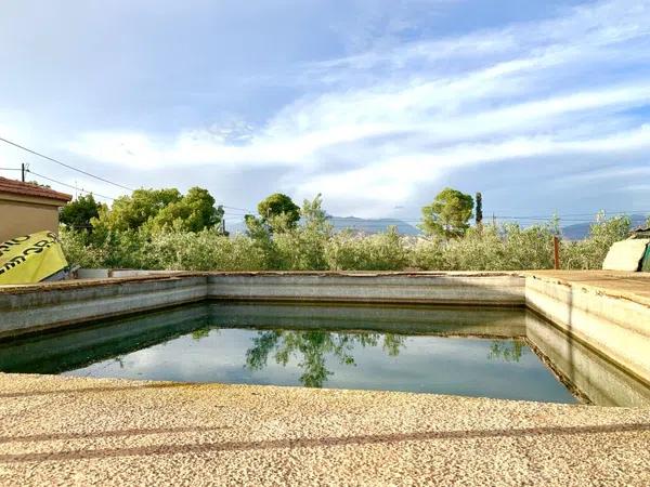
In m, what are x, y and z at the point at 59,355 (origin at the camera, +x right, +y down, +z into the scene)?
(-4.53, 1.91, 8.30)

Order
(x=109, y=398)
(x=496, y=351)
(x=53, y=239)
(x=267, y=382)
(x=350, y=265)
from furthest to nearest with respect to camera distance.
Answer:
(x=350, y=265)
(x=53, y=239)
(x=496, y=351)
(x=267, y=382)
(x=109, y=398)

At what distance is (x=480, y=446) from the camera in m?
2.85

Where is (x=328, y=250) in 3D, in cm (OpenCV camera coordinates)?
(14, 27, 1852)

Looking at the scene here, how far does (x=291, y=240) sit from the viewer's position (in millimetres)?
18953

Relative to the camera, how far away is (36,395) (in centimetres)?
405

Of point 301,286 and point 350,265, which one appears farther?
point 350,265

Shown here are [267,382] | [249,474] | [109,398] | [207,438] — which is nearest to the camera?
[249,474]

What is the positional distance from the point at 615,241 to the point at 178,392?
16.5 m

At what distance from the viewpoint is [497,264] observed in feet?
57.7

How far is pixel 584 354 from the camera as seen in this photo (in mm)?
8172

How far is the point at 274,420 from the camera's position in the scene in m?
3.36

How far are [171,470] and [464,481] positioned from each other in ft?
5.02

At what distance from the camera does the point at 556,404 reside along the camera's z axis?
3.73 meters

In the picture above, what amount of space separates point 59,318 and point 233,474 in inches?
349

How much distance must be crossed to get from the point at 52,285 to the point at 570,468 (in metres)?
10.4

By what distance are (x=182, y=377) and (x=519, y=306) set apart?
32.4 ft

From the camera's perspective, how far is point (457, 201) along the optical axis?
132 feet

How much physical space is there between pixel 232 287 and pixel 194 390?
11.2 metres

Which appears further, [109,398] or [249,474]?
[109,398]

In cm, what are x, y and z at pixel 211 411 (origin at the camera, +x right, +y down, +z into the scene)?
(-83, 124, 360)

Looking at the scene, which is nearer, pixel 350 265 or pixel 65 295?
pixel 65 295

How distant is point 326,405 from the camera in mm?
3691
